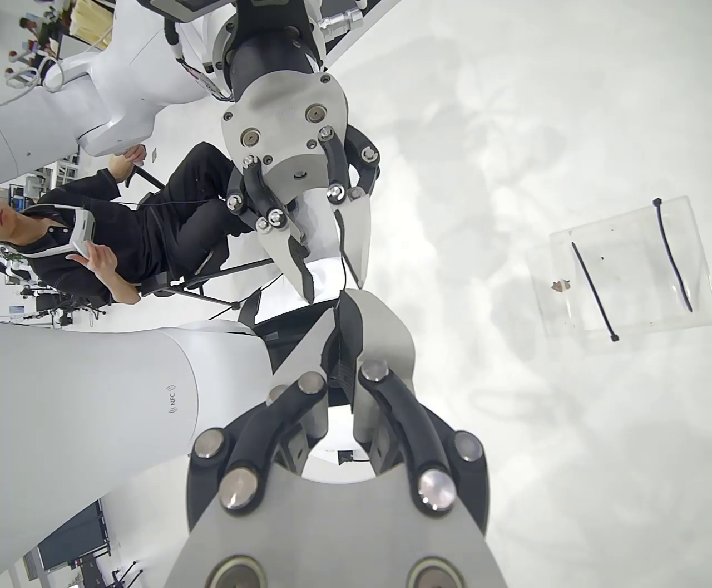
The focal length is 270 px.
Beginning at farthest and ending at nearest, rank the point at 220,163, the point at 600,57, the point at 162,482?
1. the point at 162,482
2. the point at 220,163
3. the point at 600,57

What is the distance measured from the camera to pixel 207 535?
50 mm

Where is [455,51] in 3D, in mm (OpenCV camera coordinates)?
(129, -280, 299)

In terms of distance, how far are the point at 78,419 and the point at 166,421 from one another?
4.17 inches

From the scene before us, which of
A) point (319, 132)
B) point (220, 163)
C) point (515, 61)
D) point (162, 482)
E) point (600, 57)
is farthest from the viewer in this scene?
point (162, 482)

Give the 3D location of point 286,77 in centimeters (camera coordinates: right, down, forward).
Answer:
(-3.3, -11.2, 13.8)

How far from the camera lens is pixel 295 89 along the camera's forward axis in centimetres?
13.9

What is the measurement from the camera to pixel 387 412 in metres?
0.072

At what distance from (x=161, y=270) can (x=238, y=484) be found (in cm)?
142.4

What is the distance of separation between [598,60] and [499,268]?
0.707 ft

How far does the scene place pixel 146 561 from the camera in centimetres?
250.9

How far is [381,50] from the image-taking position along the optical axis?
0.364 m

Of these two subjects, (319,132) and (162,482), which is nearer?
(319,132)

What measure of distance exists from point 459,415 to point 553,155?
292mm

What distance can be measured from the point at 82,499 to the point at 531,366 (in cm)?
50.1

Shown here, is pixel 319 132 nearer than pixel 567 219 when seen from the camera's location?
Yes

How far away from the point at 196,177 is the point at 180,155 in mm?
1657

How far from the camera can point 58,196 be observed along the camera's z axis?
1.051 m

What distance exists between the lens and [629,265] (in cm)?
21.2

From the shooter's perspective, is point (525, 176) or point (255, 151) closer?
point (255, 151)

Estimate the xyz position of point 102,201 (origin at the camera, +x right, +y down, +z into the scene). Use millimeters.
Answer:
(-1148, -395, 1185)

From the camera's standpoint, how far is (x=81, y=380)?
28.8cm

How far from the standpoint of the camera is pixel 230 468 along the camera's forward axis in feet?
0.198
